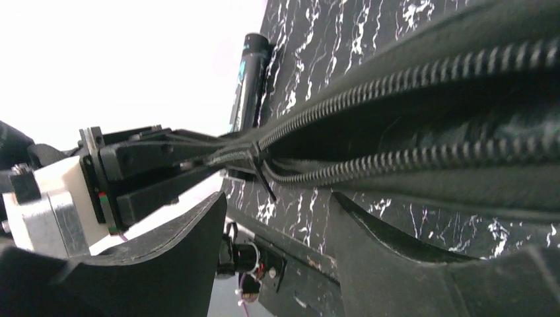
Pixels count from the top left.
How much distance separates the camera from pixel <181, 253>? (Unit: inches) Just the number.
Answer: 3.2
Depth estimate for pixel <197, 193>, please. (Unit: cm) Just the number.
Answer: 89.0
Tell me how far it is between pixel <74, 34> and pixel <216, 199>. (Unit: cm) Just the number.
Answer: 74.5
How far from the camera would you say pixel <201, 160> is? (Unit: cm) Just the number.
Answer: 25.1
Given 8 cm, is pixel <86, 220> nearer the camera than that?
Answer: Nope.
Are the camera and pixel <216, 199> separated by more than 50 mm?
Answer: Yep.
